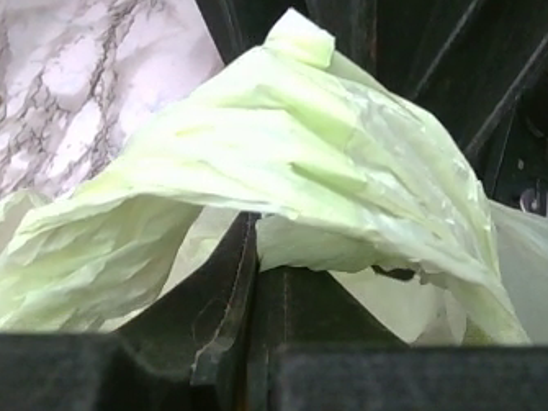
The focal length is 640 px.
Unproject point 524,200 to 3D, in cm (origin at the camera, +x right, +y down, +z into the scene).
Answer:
(19.8, -0.4, 50.0)

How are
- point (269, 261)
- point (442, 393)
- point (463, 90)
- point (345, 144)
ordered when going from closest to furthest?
point (442, 393) < point (345, 144) < point (269, 261) < point (463, 90)

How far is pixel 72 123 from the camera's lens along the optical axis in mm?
535

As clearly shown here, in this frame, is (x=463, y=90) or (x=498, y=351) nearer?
(x=498, y=351)

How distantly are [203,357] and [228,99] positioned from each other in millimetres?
37

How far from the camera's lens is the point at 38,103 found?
54.2cm

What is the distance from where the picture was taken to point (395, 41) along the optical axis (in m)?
0.120

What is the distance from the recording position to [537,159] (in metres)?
0.515

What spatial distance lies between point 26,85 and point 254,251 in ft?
1.622

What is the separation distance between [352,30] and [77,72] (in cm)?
49.5

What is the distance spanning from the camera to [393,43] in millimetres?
120

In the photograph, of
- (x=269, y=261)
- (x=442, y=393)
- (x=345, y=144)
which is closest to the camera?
(x=442, y=393)

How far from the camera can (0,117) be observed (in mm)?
536

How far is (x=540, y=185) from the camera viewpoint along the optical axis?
506mm

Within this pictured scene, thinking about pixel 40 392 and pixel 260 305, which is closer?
pixel 40 392

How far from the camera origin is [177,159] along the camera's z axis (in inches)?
3.48

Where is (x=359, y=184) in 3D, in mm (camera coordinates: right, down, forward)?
(11, -3, 82)

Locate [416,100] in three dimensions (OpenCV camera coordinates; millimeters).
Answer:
(28, -21, 124)

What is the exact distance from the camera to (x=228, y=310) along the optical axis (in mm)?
90

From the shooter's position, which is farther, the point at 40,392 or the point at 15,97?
the point at 15,97

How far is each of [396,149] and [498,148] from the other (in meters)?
0.464
